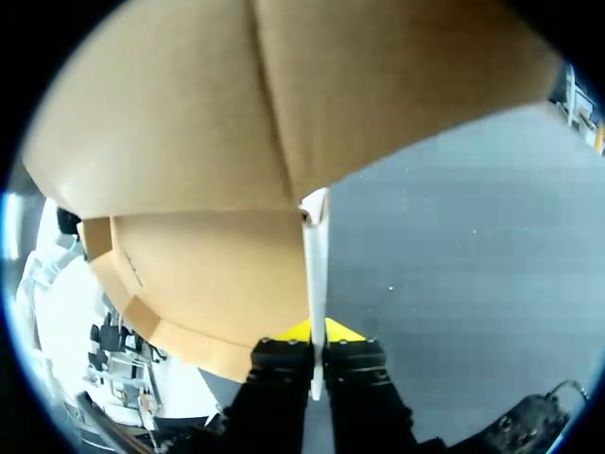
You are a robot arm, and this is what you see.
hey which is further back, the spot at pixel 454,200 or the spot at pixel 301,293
spot at pixel 454,200
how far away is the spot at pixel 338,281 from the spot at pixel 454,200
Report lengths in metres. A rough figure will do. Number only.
0.15
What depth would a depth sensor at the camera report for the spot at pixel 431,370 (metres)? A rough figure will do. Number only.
0.12
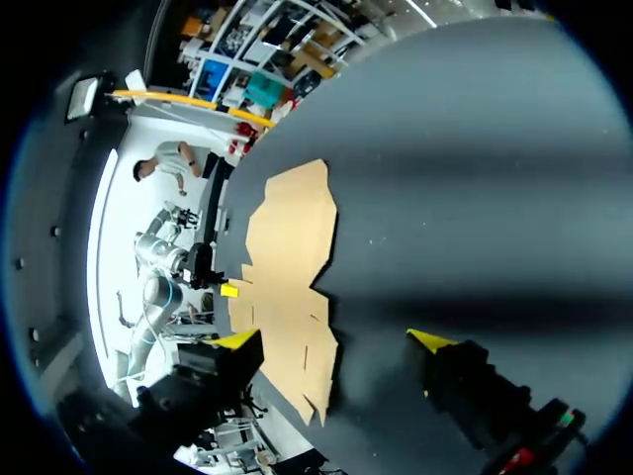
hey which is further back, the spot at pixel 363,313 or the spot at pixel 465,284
spot at pixel 363,313
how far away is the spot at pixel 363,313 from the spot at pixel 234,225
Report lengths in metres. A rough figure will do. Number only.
0.54
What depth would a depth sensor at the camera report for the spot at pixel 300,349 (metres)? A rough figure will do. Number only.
0.28
